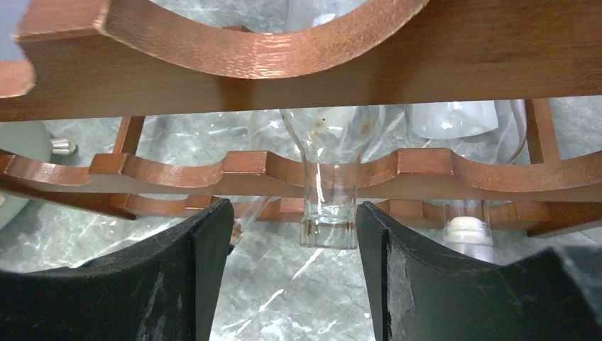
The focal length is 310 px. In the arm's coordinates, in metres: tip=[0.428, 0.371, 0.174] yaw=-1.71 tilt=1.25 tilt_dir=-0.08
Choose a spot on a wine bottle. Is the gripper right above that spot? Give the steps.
Wine bottle: pixel (329, 192)
Going straight down, the gripper lands at: (299, 212)
Error right in the image ≈ 0.016 m
Error up in the image ≈ 0.008 m
Image right, in the arm's axes = (cos(yaw), sin(yaw)) = (cos(-1.71), sin(-1.71)) = (-0.139, -0.990)
Image up, in the arm's axes = (-sin(yaw), cos(yaw)) = (0.990, -0.139)
Move = error right × image right + error up × image up = 0.016 × (-0.139, -0.990) + 0.008 × (0.990, -0.139) = (0.006, -0.017) m
New position = tip + move = (0.428, 0.371) + (0.006, -0.017) = (0.434, 0.354) m
Length of the move = √(0.006² + (-0.017)²) = 0.018 m
Lined up (within 0.02 m)? 0.018 < 0.02, so yes
